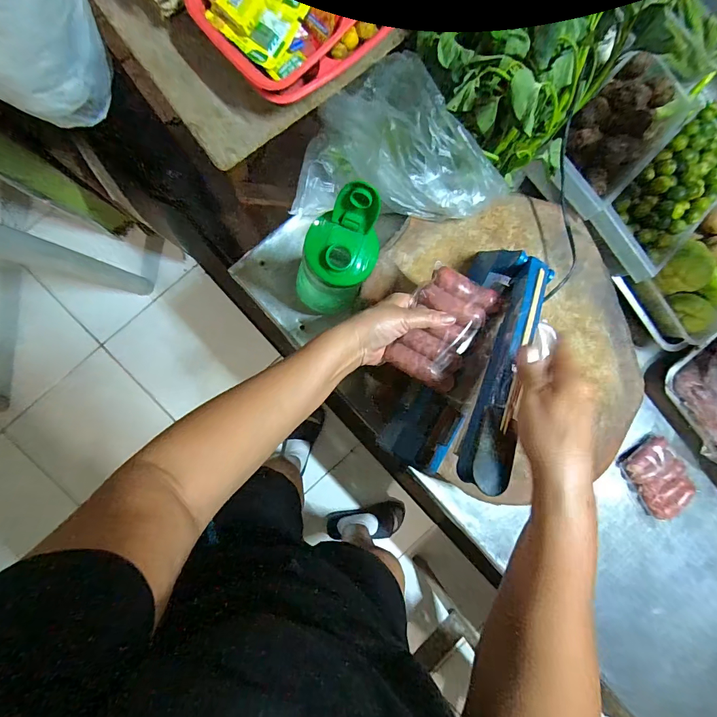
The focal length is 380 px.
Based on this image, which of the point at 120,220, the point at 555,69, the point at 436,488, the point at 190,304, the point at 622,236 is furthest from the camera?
the point at 190,304

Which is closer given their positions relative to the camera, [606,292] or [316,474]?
[606,292]

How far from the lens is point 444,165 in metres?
0.472

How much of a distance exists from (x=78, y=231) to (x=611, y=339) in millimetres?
1427

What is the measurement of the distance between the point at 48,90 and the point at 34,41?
2.85 inches

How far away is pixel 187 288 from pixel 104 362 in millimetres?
346

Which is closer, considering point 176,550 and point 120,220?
point 176,550

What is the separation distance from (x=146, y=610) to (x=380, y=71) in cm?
58.0

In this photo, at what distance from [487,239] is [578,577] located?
413 mm

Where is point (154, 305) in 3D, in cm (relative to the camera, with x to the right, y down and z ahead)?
(-63.3, -16.3, 116.9)

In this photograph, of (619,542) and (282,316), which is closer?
(282,316)

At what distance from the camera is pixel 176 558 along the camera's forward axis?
0.859 ft

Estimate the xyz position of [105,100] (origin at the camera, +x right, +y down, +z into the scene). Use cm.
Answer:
(-35.1, -35.8, 52.3)

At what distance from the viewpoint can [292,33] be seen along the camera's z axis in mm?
384

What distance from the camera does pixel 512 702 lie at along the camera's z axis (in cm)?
27.3

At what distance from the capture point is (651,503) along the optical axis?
650 millimetres

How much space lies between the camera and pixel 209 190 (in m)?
1.145

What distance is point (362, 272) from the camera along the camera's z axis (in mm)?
367

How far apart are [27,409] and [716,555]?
1.710 m

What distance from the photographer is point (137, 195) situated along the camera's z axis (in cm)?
101.4

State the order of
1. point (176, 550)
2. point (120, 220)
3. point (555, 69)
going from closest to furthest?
point (176, 550), point (555, 69), point (120, 220)

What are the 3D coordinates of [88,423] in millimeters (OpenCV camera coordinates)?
(-860, 207, 1201)

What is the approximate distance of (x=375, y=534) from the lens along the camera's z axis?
1.166 metres
